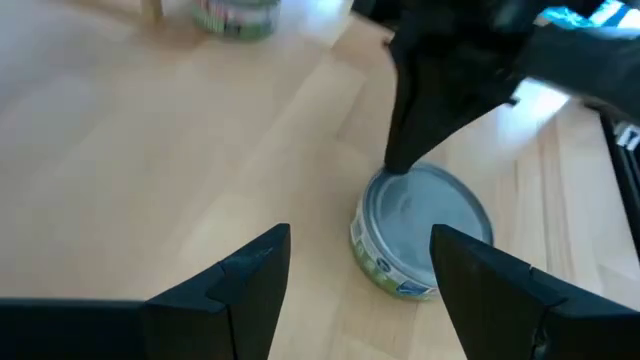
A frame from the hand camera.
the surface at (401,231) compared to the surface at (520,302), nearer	the surface at (520,302)
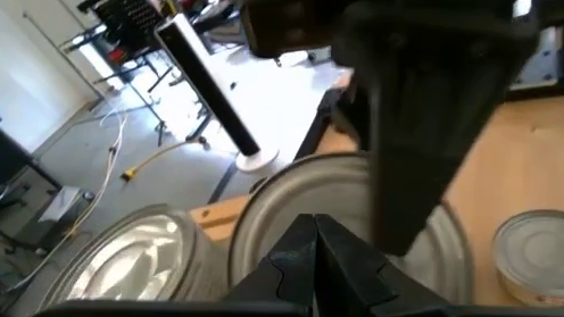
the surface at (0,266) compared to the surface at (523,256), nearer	the surface at (523,256)
